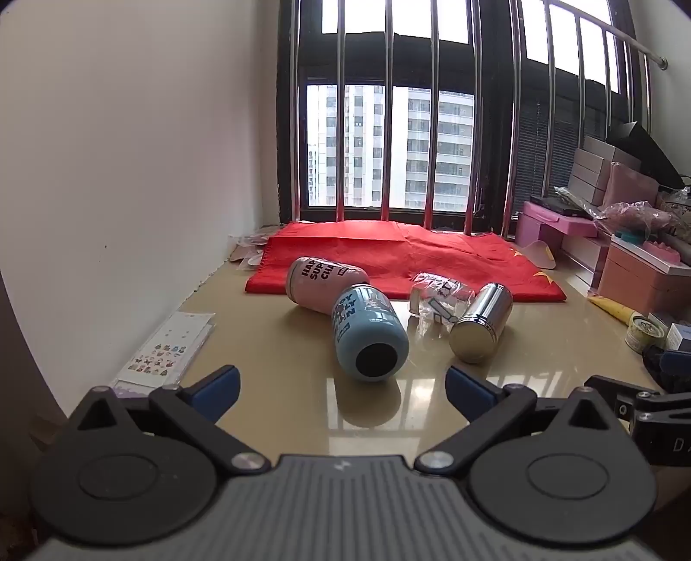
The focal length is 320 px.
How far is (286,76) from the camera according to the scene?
0.788m

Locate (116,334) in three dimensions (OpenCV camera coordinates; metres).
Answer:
(-0.297, 0.059, 0.345)

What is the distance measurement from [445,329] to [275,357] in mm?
247

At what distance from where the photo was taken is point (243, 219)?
2.722 ft

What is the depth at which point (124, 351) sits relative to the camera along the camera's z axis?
36.2 cm

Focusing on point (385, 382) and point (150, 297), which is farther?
point (150, 297)

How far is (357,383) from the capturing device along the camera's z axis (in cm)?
36.1

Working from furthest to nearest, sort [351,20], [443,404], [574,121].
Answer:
1. [574,121]
2. [351,20]
3. [443,404]

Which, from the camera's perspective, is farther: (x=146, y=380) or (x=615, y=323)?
(x=615, y=323)

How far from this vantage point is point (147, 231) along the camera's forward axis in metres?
0.411

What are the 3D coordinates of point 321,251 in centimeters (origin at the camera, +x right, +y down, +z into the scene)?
(-4.6, -7.9, 67.4)

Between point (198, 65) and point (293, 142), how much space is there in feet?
1.249

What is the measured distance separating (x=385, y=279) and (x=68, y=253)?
1.698 feet

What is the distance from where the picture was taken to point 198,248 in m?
0.588

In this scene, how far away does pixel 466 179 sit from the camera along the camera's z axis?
0.886 meters

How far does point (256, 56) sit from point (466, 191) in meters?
0.761

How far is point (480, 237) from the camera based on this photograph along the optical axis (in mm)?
873

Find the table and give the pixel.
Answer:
(267, 345)
